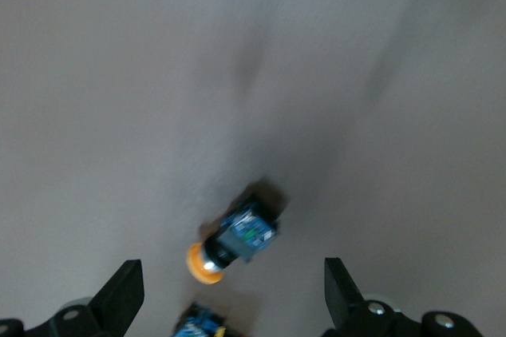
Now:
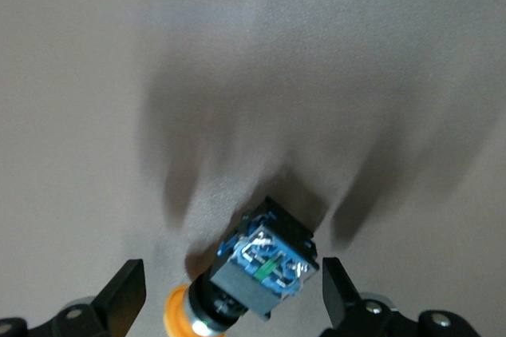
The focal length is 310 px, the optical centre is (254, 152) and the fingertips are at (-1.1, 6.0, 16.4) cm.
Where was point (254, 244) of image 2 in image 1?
[244, 220]
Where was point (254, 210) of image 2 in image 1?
[245, 200]
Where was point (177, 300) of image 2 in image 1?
[195, 250]
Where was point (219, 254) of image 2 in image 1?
[221, 225]
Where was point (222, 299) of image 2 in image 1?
[223, 250]
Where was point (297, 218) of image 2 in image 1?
[270, 205]
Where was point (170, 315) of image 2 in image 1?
[190, 258]
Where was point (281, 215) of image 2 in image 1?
[261, 204]
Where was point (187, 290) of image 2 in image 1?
[201, 245]
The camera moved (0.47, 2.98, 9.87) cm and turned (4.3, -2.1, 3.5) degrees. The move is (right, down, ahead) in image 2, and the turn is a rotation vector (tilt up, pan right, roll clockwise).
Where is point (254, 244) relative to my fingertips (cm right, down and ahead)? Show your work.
Same point in image 1: (244, 220)
Lens distortion: small
Without the rotation = (244, 220) rotated by (-4.3, 2.1, -3.5) degrees = (260, 245)
Parallax in x = 260 − 254 = 6 px, too small to triangulate
Estimated depth ≈ 13.3 cm
Right of the camera = (x − centre x) × depth / focal length = (254 − 254) × 13.3 / 310 = 0.0 cm
Down from the camera = (y − centre y) × depth / focal length = (244 − 152) × 13.3 / 310 = 3.9 cm
From the fingertips = (right, down, depth) − fingertips = (0.0, 3.9, 13.3) − (-1.1, 6.0, 16.4) = (1.1, -2.1, -3.1) cm
Between the fingers? no
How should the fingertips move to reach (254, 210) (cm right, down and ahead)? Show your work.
Same point in image 1: (245, 200)
Lens distortion: small, but there's too little parallax to triangulate reliably
Estimated depth ≈ 15.2 cm
Right of the camera = (x − centre x) × depth / focal length = (254 − 254) × 15.2 / 310 = 0.0 cm
Down from the camera = (y − centre y) × depth / focal length = (210 − 152) × 15.2 / 310 = 2.8 cm
From the fingertips = (right, down, depth) − fingertips = (0.0, 2.8, 15.2) − (-1.1, 6.0, 16.4) = (1.1, -3.2, -1.2) cm
Between the fingers? no
